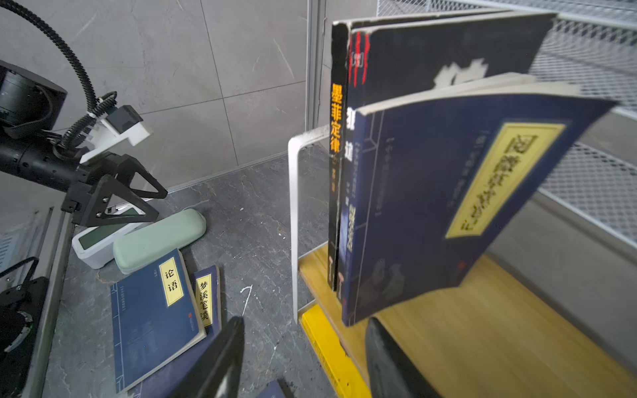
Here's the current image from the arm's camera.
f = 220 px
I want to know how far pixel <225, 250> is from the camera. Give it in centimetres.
Somewhere near 50.2 centimetres.

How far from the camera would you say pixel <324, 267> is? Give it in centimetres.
Close to 25.1 centimetres.

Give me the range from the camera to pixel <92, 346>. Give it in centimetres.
That's 37.8 centimetres.

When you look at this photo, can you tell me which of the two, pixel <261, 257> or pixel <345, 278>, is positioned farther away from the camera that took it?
The more distant is pixel <261, 257>.

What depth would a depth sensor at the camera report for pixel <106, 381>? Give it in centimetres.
Looks like 34.7 centimetres.

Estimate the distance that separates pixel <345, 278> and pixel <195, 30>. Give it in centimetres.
It comes to 60.0 centimetres.

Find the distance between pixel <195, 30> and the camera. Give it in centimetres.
50.6 centimetres from the camera.

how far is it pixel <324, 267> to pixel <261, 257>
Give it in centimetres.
~27.2 centimetres

